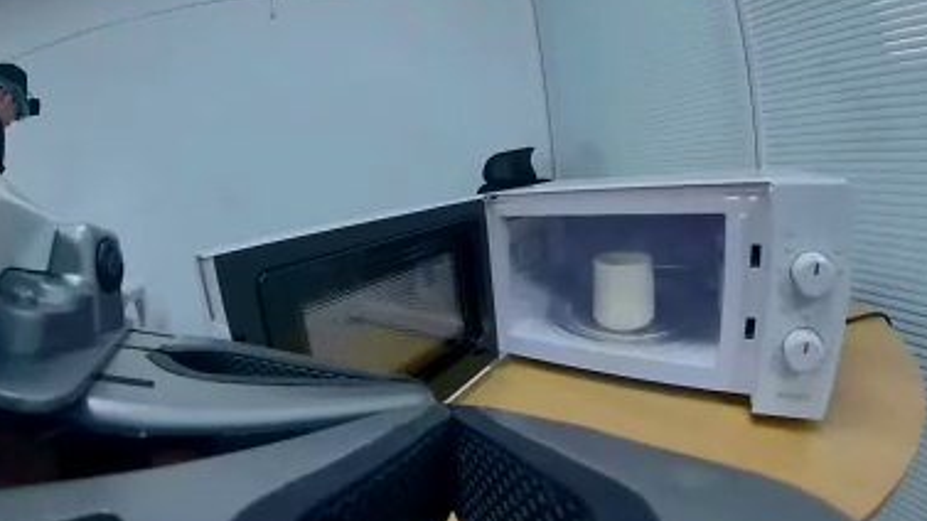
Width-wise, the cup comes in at 0.086 metres.
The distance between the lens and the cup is 0.476 metres.
